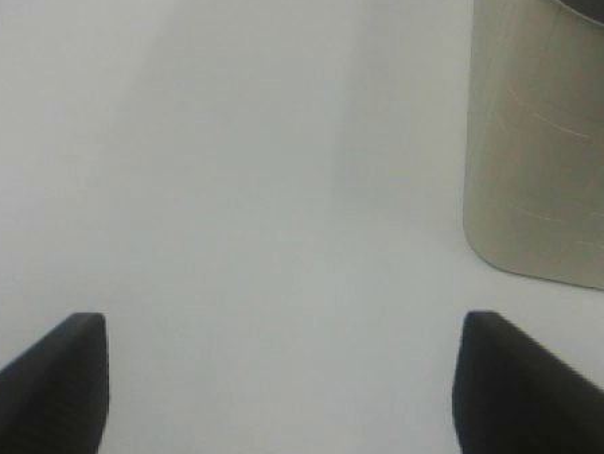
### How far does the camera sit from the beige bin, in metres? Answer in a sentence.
The depth is 0.308 m.

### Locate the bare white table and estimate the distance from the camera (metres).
column 120, row 88, 0.494 m

